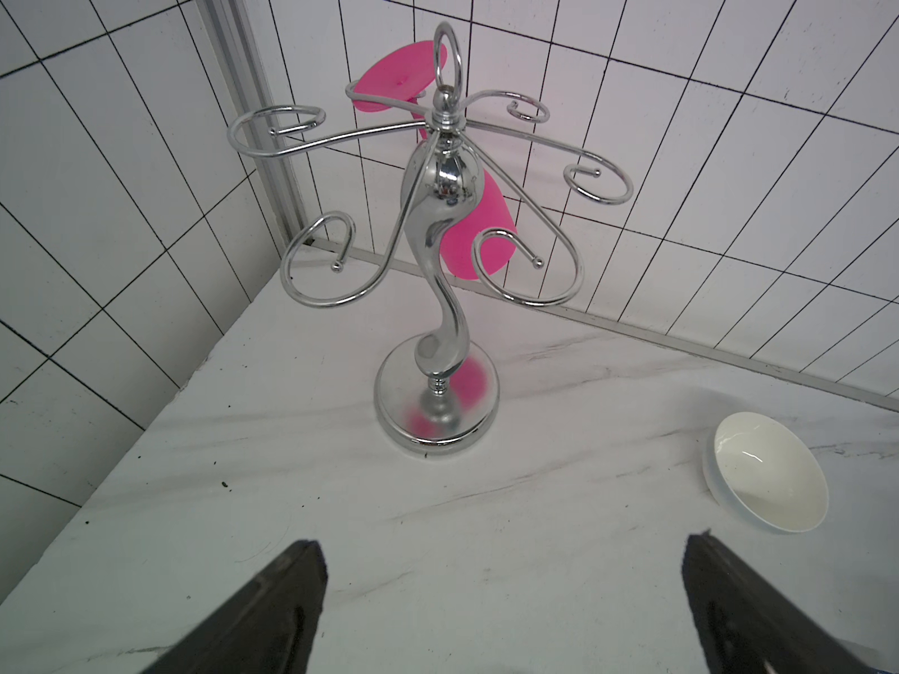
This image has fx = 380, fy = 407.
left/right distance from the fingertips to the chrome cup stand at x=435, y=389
62mm left

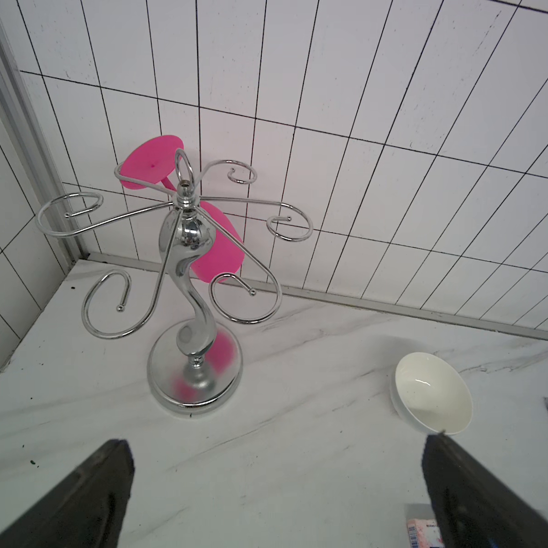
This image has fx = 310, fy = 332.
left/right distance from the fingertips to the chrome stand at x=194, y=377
107mm left

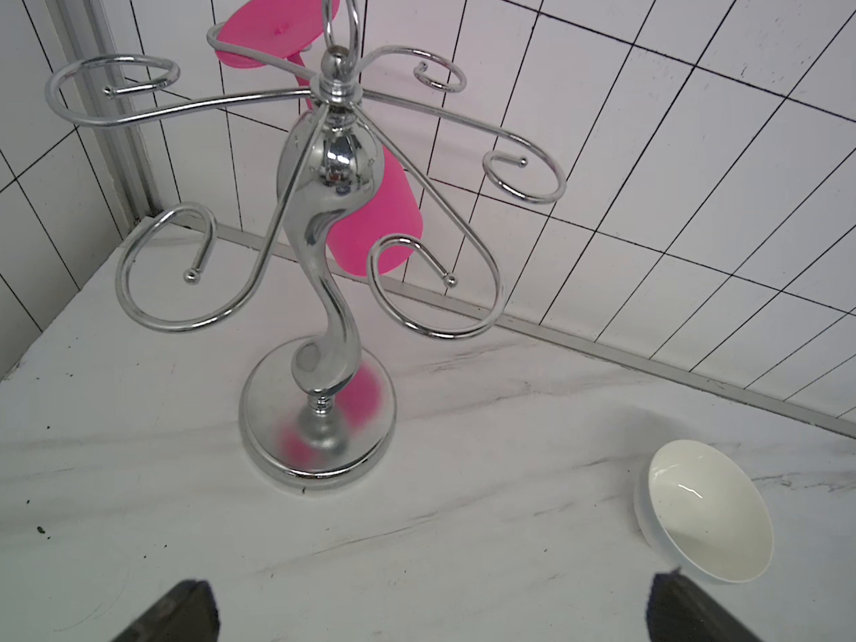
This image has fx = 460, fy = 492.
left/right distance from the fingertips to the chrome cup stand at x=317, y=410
90mm left

